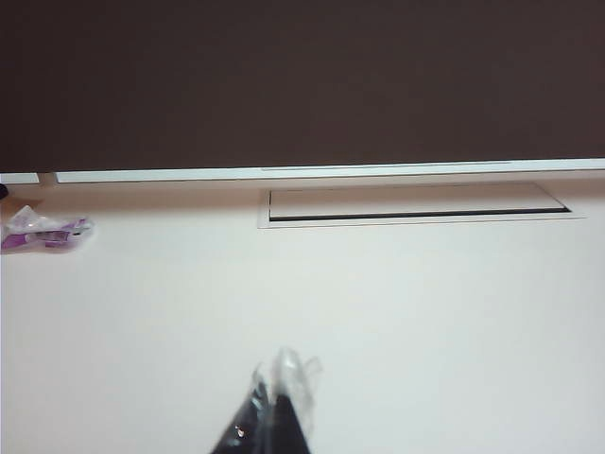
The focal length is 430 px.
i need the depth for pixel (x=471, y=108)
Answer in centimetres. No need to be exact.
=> 58
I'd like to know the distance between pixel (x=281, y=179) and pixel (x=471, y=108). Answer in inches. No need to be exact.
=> 11
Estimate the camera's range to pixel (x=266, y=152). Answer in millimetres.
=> 601
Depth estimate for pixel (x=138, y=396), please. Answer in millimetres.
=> 292
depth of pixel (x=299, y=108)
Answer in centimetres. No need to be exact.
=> 57
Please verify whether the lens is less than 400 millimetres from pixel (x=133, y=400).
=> Yes
